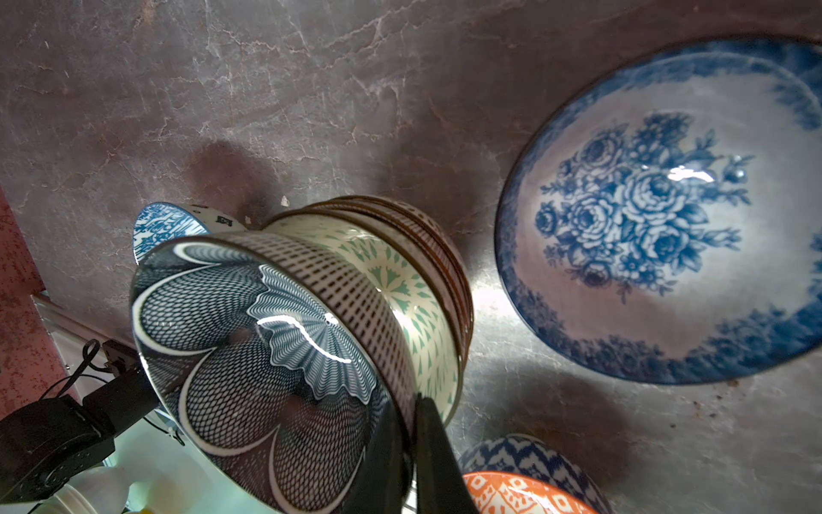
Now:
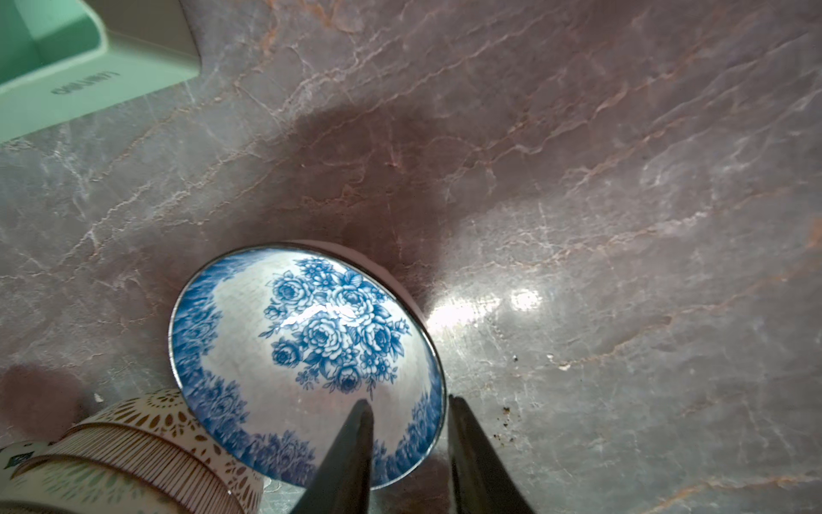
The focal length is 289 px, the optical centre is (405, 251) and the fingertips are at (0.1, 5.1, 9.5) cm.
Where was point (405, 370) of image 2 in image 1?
[695, 286]
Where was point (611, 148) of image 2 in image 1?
out of view
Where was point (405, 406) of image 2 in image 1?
[691, 320]
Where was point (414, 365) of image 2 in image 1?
[724, 282]
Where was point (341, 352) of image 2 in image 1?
[599, 245]
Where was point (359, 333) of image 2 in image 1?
[636, 231]
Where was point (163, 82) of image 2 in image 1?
out of view
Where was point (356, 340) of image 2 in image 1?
[626, 238]
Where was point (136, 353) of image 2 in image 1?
[349, 170]
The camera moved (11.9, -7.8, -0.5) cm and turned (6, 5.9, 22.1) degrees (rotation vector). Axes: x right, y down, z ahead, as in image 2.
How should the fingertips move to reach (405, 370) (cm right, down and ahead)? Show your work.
Match in image 1: (695, 286)
Lens distortion: small
Corrected for the turn = (695, 286) rotated by (-6, -5.9, -22.1) degrees = (639, 215)
Disparity in x = 639 − 405 = 234 px
Pixels from centre = 639 − 405 = 234 px
Depth = (focal length × move right − pixels from centre × move ahead) / disparity = (289 × 11.9 − 234 × (-0.5)) / 234 = (3439.1 − (-117)) / 234 = 3556.1 / 234 = 15.2 cm
Right of the camera ≈ 0.0 cm
Down from the camera ≈ 5.8 cm
From the fingertips = (right, down, depth) − fingertips = (0.0, 5.8, 15.2) − (0.1, 5.1, 9.5) = (-0.1, 0.7, 5.7) cm
Between the fingers? no
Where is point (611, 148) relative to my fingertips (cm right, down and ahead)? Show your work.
Match in image 1: out of view, so can't triangulate
Depth ≈ 12.8 cm
Right of the camera ≈ 9.1 cm
Down from the camera ≈ -4.3 cm
From the fingertips = (right, down, depth) − fingertips = (9.1, -4.3, 12.8) − (0.1, 5.1, 9.5) = (9.0, -9.4, 3.3) cm
Between the fingers? no
